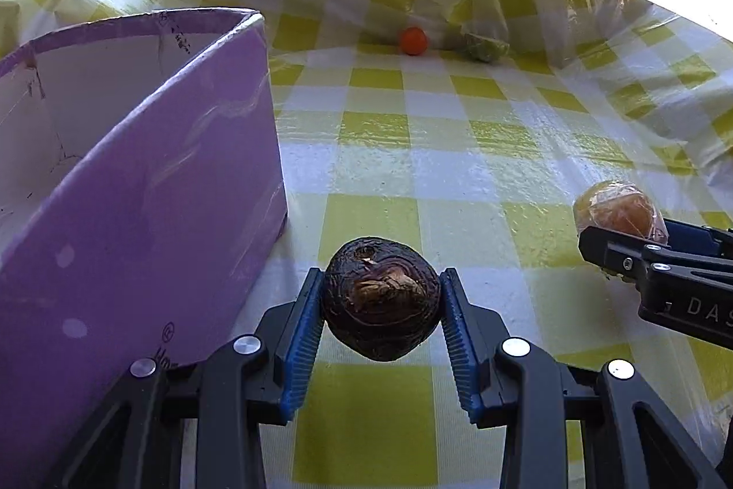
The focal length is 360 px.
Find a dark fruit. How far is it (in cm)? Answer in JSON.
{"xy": [380, 305], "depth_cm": 10.1}
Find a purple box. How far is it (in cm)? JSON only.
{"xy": [110, 177], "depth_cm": 6.1}
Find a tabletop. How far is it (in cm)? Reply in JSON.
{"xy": [497, 131], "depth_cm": 31.1}
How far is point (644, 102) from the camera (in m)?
0.367
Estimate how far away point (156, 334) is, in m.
0.085
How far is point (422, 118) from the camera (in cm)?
31.7
